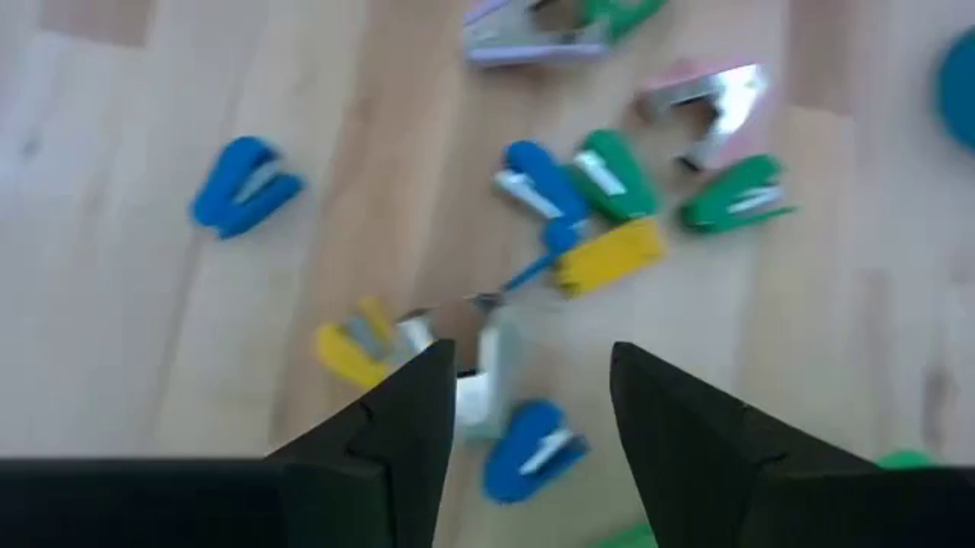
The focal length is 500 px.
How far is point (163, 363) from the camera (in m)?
0.19
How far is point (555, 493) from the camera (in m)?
0.19
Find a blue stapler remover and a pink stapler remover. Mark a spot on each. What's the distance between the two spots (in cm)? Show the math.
Blue stapler remover: pixel (249, 189), depth ≈ 18.6 cm
Pink stapler remover: pixel (728, 84), depth ≈ 19.2 cm
Offset across the image ≈ 18.9 cm
Depth offset = 19.2 − 18.6 = 0.6 cm
Total distance = √(offset across the image² + depth offset²) = √(18.9² + 0.6²) = 18.9 cm
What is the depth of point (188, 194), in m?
0.20
